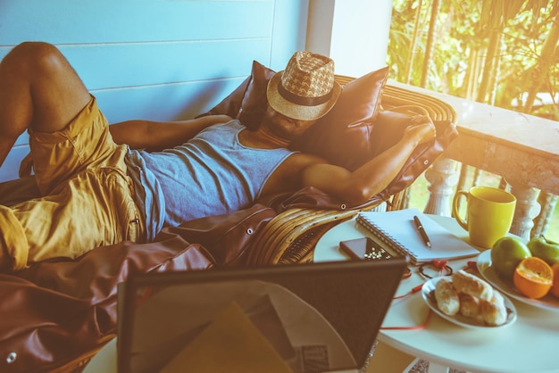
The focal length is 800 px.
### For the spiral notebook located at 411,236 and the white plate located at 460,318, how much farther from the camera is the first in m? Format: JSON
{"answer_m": 0.23}

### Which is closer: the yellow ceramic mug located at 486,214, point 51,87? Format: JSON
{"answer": "yellow ceramic mug located at 486,214"}

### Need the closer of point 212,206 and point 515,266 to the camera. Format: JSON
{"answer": "point 515,266"}

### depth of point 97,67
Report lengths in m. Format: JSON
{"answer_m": 2.04}

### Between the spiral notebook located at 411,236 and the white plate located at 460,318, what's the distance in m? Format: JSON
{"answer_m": 0.26}

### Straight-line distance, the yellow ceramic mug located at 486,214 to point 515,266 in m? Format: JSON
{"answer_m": 0.14}

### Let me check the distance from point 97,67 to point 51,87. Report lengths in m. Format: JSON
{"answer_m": 0.38}

